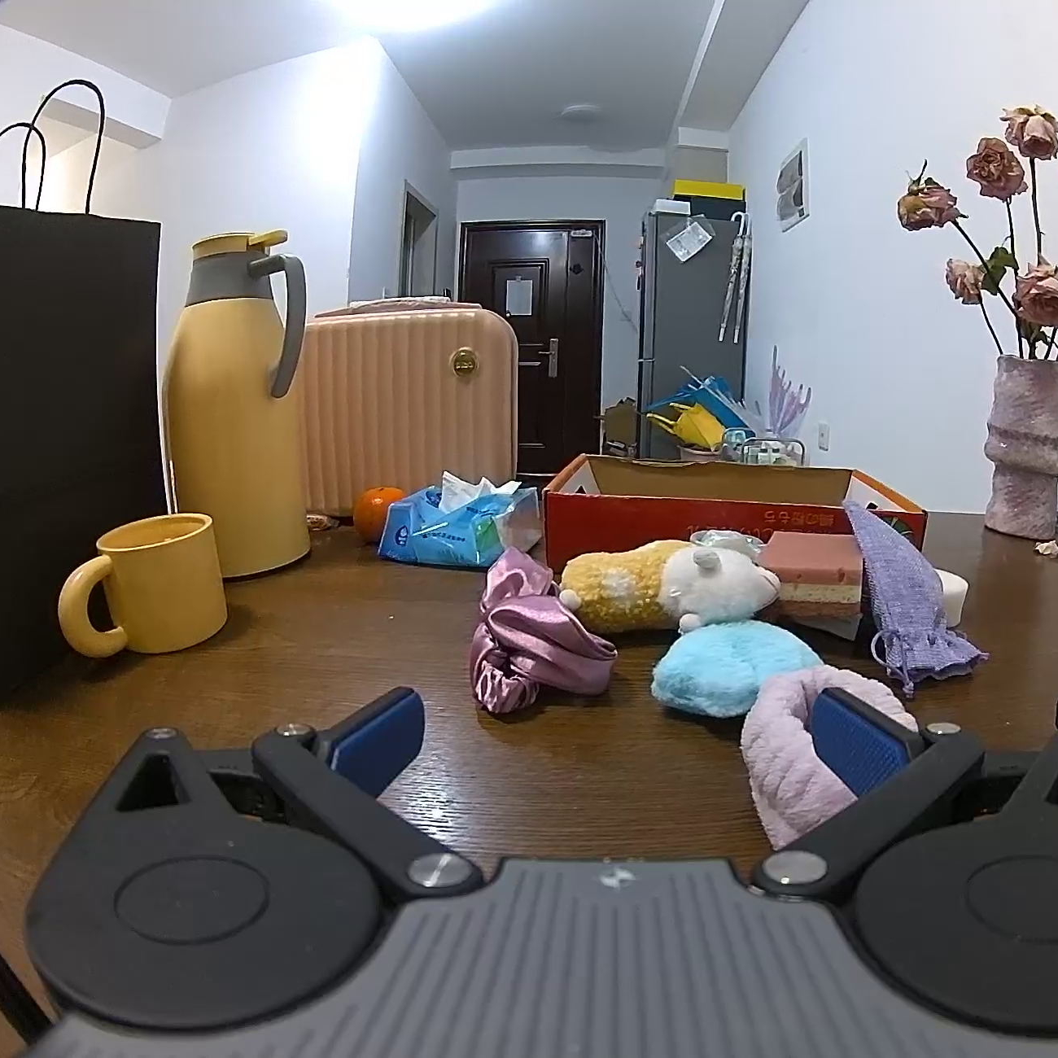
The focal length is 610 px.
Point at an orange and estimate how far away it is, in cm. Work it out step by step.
Pixel: (371, 509)
Opposite edges: (360, 535), (387, 486)
Apparent size = √((387 - 360)² + (535 - 486)²) = 56 px
Physical size ≈ 5.6 cm
Depth = focal length × physical size / apparent size = 610 × 5.6 / 56 = 61.0 cm
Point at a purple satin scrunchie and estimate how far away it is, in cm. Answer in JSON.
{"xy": [530, 640], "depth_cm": 31.1}
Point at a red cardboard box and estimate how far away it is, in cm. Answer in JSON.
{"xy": [602, 504], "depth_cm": 49.2}
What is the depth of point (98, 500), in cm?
33.9
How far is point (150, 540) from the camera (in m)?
0.365
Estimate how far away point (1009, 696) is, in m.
0.315
